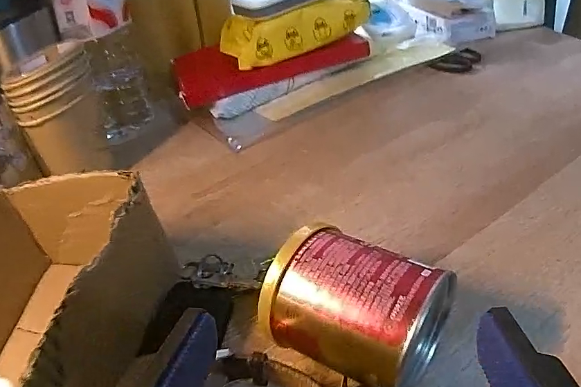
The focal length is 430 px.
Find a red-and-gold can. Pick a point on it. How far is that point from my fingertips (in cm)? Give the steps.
Where the fingertips would meet: at (350, 316), depth ≈ 12.9 cm
Red-and-gold can: at (360, 309), depth ≈ 14.2 cm
Forward = object depth - fingertip depth = 14.2 - 12.9 = 1.3 cm
Right of the fingertips ≈ 0.4 cm
Down from the fingertips ≈ 0.1 cm
Distance = √(forward² + right² + down²) = √(1.3² + 0.4² + 0.1²) = 1.4 cm
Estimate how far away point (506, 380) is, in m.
0.090
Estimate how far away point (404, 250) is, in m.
0.230
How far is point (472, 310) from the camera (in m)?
0.195
